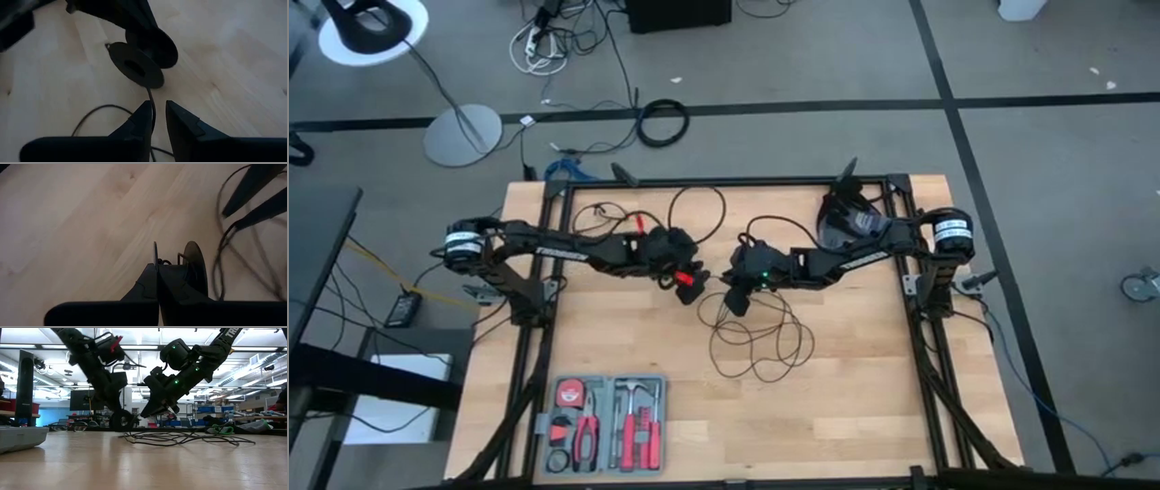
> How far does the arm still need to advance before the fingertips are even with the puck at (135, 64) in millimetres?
~60 mm.
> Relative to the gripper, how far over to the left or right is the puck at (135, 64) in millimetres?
Left by 20 mm.
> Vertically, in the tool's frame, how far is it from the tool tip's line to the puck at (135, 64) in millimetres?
Up by 18 mm.
